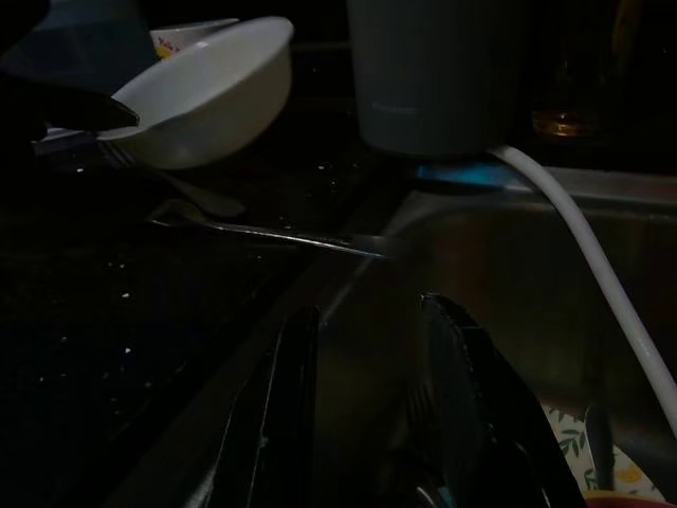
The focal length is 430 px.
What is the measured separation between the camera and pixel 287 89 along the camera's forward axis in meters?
0.275

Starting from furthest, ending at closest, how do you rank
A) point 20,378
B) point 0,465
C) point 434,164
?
point 434,164 → point 20,378 → point 0,465

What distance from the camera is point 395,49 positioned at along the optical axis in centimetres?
24.2

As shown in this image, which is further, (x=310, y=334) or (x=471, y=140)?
(x=471, y=140)

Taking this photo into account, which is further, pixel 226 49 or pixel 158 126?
pixel 226 49

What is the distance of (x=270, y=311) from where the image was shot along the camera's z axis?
18.7 cm

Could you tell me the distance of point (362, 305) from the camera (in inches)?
9.41

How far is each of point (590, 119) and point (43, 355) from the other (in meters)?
0.325

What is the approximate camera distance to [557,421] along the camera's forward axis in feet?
1.036

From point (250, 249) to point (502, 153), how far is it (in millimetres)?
180

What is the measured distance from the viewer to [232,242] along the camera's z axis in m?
0.217

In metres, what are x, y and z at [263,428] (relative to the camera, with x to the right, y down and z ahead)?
(-0.012, 0.029, 0.066)

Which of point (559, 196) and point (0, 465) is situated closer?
point (0, 465)

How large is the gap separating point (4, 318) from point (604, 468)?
37.0 cm

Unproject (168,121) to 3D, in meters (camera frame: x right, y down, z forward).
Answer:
(-0.091, -0.066, 0.229)

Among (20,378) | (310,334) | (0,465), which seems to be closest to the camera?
(310,334)

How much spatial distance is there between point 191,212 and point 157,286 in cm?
7.0

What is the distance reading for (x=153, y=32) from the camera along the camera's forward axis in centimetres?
39.6

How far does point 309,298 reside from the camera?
0.692ft

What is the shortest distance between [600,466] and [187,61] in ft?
1.417

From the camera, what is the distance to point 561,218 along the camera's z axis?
0.846 feet

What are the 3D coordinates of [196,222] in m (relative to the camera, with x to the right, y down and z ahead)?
(-0.078, -0.013, 0.235)

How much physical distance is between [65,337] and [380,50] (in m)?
0.213
